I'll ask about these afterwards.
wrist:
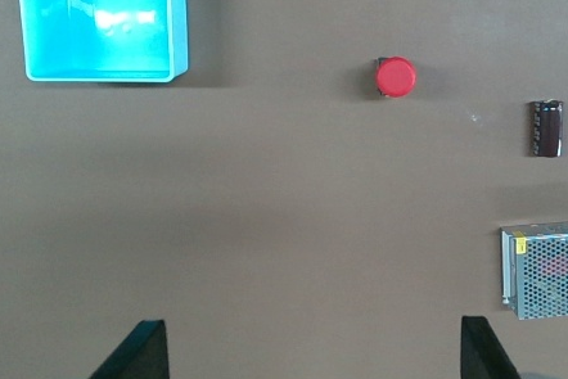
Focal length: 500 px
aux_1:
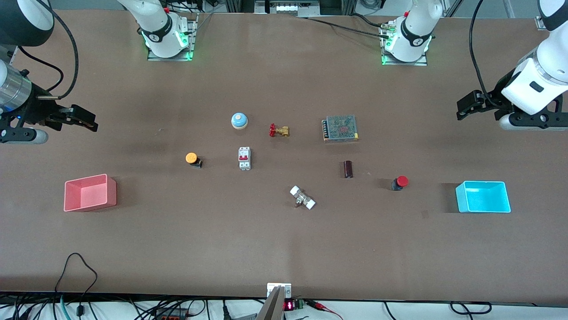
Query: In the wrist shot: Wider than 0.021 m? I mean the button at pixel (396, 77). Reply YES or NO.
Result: YES
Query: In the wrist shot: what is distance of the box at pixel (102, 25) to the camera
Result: ~0.539 m
